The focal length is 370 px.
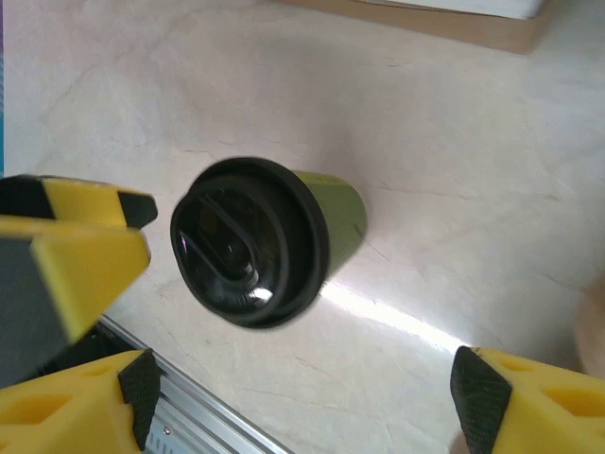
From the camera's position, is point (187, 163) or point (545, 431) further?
point (187, 163)

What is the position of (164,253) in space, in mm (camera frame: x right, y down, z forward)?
(-136, 25, 380)

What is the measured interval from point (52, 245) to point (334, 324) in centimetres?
22.2

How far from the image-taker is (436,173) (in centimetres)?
23.9

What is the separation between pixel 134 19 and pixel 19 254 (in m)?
0.326

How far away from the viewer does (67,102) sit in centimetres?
42.3

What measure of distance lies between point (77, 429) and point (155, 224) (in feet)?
1.103

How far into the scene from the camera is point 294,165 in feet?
0.950

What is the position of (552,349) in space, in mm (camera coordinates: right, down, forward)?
(153, 73, 222)

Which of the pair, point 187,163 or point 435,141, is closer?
point 435,141

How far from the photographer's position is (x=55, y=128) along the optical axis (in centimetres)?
44.3

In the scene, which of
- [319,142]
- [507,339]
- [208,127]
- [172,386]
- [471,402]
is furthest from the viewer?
[172,386]

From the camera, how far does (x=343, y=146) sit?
0.876ft

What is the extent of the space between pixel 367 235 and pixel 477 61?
129 mm

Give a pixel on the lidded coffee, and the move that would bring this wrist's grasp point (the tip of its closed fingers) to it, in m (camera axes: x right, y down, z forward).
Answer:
(255, 242), offset (-0.021, -0.029, 0.077)

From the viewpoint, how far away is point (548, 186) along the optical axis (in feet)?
0.690

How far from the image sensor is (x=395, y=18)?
0.220 meters

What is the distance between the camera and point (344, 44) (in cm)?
25.5
